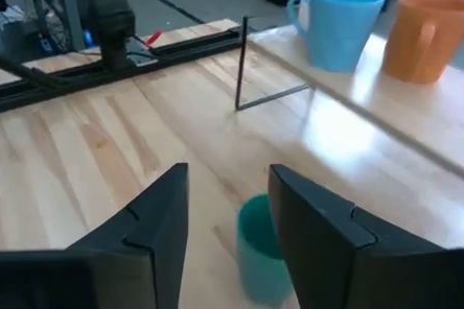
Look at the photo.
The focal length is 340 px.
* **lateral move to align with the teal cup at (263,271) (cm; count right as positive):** 4.0
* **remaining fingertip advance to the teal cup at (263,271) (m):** 0.133
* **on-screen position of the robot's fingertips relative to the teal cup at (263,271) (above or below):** above
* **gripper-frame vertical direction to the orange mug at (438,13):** up
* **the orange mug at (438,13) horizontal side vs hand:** right
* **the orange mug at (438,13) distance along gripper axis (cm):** 29.4
